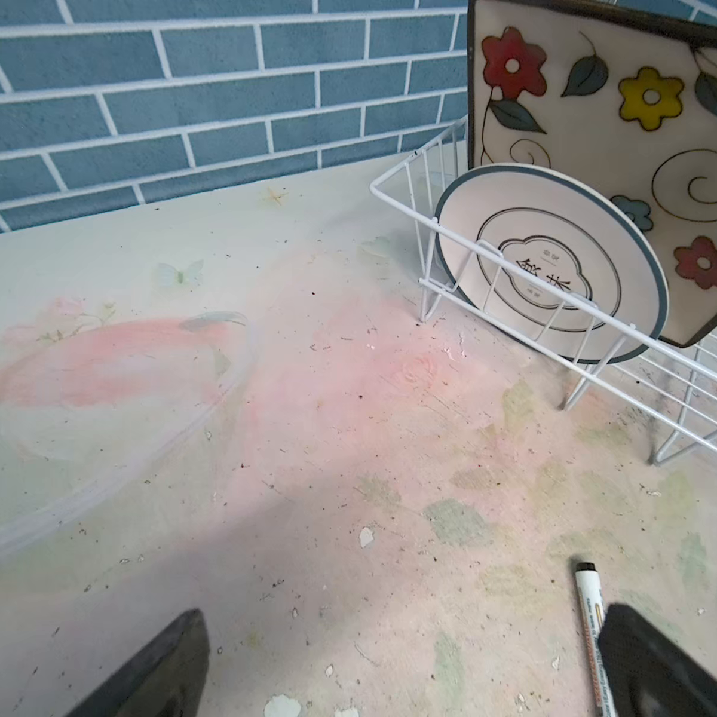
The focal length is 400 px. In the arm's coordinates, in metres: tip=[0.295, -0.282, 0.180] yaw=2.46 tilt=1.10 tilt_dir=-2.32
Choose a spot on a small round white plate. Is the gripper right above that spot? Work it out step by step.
Small round white plate: pixel (555, 227)
Where the gripper would land: (355, 672)
Gap right in the image ≈ 0.109 m
Gap up in the image ≈ 0.221 m
Image right, in the arm's axes = (cos(yaw), sin(yaw)) = (cos(2.46), sin(2.46)) = (-0.777, 0.630)
Image up, in the arm's axes = (-sin(yaw), cos(yaw)) = (-0.630, -0.777)
Move = gap right × image right + gap up × image up = 0.109 × (-0.777, 0.630) + 0.221 × (-0.630, -0.777) = (-0.224, -0.103) m
New position = tip + move = (0.295, -0.282) + (-0.224, -0.103) = (0.071, -0.385) m
Length of the move = √((-0.224)² + (-0.103)²) = 0.247 m
Lined up (within 0.02 m)? 0.247 ≥ 0.02, so no
